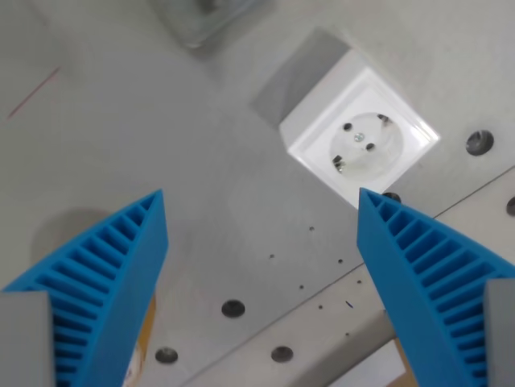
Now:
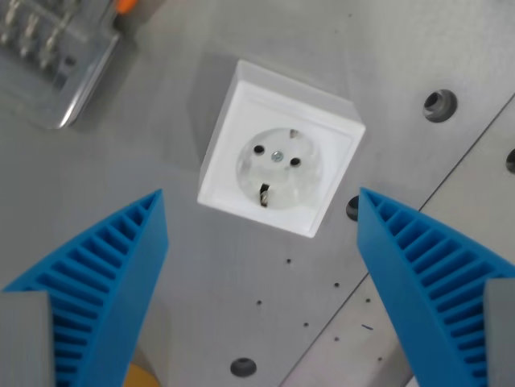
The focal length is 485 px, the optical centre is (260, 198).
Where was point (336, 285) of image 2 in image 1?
[340, 261]
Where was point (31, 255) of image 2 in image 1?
[97, 150]
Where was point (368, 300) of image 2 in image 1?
[359, 281]
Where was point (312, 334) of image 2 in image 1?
[303, 296]
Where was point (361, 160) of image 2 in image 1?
hidden
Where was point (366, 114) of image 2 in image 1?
hidden
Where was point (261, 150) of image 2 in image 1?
[349, 127]
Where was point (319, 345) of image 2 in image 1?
[304, 308]
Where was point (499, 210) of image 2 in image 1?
[486, 240]
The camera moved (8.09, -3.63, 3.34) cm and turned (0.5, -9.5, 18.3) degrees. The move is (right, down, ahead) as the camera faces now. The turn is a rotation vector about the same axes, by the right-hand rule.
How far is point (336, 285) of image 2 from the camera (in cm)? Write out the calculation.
In image 1: (340, 261)
Lens distortion: small
Corrected for the turn = (340, 261) rotated by (-0.5, 9.5, -18.3) degrees = (442, 225)
Parallax in x = 442 - 336 = 106 px
Pixels from centre = 442 - 260 = 182 px
Depth = (focal length · move right - pixels from centre · move ahead) / parallax = (485 · 8.09 - 182 · 3.34) / 106 = (3923.65 - 607.88) / 106 = 3315.77 / 106 = 31.3 cm
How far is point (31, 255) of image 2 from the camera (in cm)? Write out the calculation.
In image 1: (97, 150)
Lens distortion: small
Corrected for the turn = (97, 150) rotated by (-0.5, 9.5, -18.3) degrees = (176, 195)
Parallax in x = 176 - 31 = 145 px
Pixels from centre = 176 - 260 = -84 px
Depth = (focal length · move right - pixels from centre · move ahead) / parallax = (485 · 8.09 - (-84) · 3.34) / 145 = (3923.65 - (-280.56)) / 145 = 4204.21 / 145 = 29.0 cm
